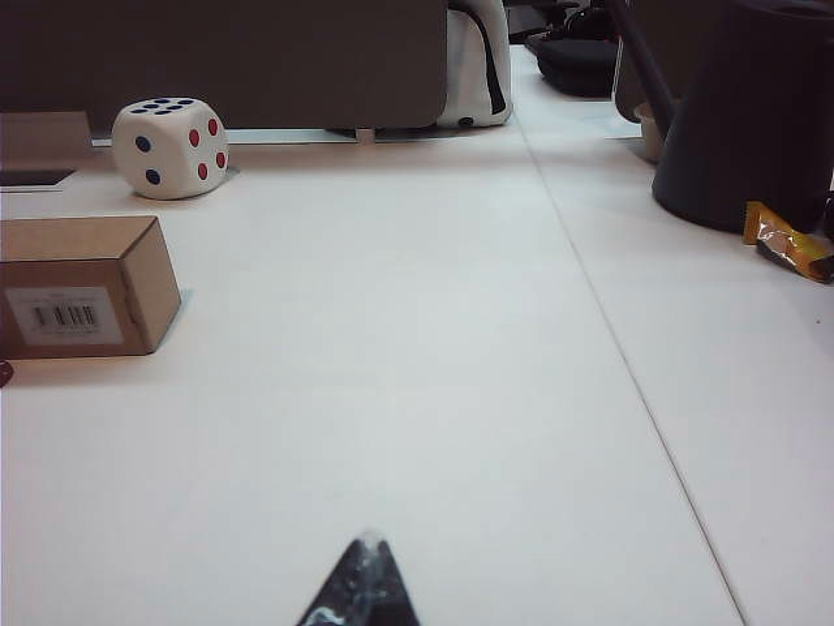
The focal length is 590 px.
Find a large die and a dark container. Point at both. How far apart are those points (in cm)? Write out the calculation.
Large die: at (168, 146), depth ≈ 55.4 cm
Dark container: at (751, 112), depth ≈ 45.6 cm
Difference in the image plane ≈ 48.8 cm
Depth difference = 55.4 - 45.6 = 9.8 cm
Straight-line distance = √(difference in the image plane² + depth difference²) = √(48.8² + 9.8²) = 49.8 cm
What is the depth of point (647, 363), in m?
0.35
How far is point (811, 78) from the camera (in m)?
0.43
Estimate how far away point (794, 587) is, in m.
0.23
